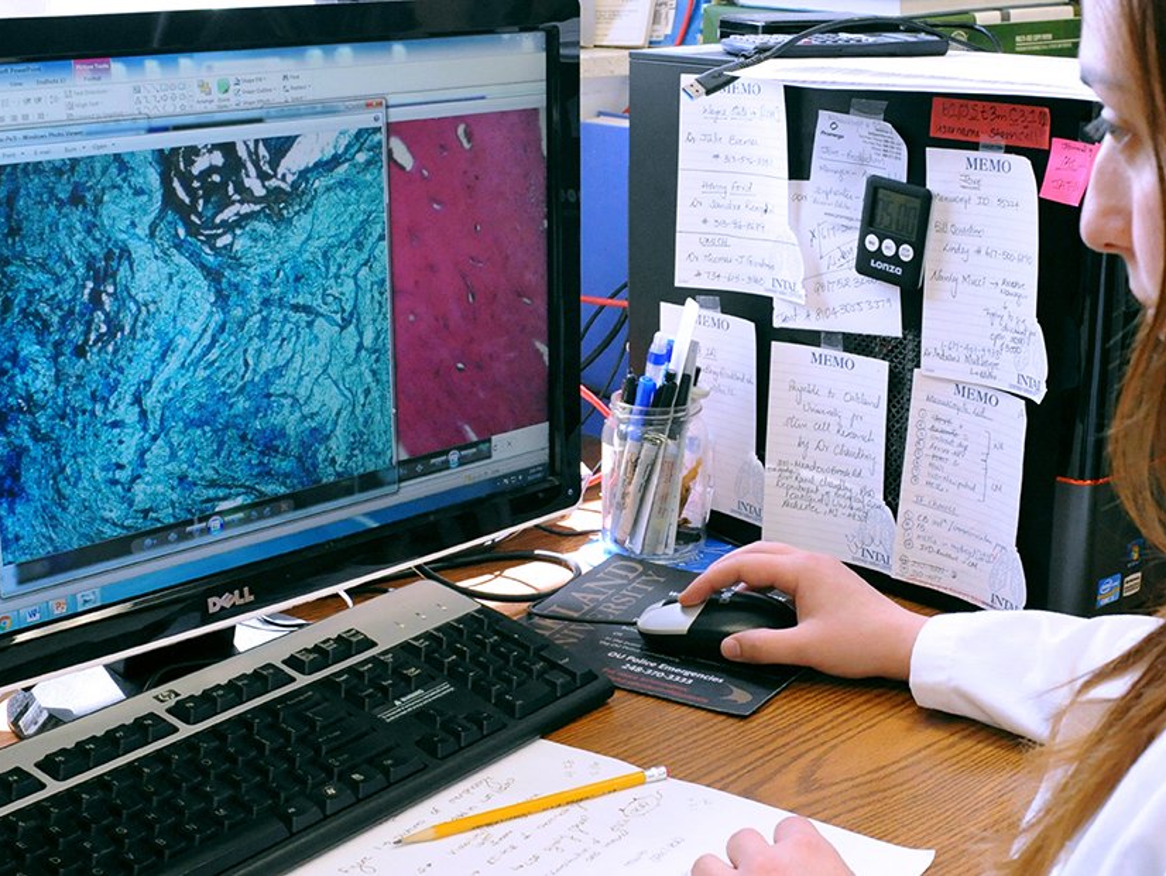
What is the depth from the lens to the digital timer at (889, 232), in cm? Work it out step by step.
Opposite edges: (901, 181), (884, 283)
Actual size parallel to the image plane: about 7.6 cm
Size in pixels = sqrt((901 - 884)^2 + (283 - 181)^2) = 103 px
Focal length: about 1660 px
Depth = focal length * actual size / size in pixels = 1660 * 7.6 / 103 = 122.5 cm
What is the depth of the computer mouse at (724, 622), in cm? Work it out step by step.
Opposite edges: (637, 633), (795, 610)
Actual size parallel to the image plane: about 10.8 cm
Size in pixels = sqrt((795 - 637)^2 + (633 - 610)^2) = 160 px
Depth = focal length * actual size / size in pixels = 1660 * 10.8 / 160 = 112.0 cm
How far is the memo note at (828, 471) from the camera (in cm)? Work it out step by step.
Opposite edges: (833, 350), (828, 554)
Actual size parallel to the image plane: about 16.1 cm
Size in pixels = sqrt((833 - 828)^2 + (554 - 350)^2) = 204 px
Depth = focal length * actual size / size in pixels = 1660 * 16.1 / 204 = 131.0 cm
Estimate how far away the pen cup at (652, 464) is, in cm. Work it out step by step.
Opposite edges: (656, 408), (652, 561)
Actual size parallel to the image plane: about 12.0 cm
Size in pixels = sqrt((656 - 652)^2 + (561 - 408)^2) = 153 px
Depth = focal length * actual size / size in pixels = 1660 * 12.0 / 153 = 130.2 cm
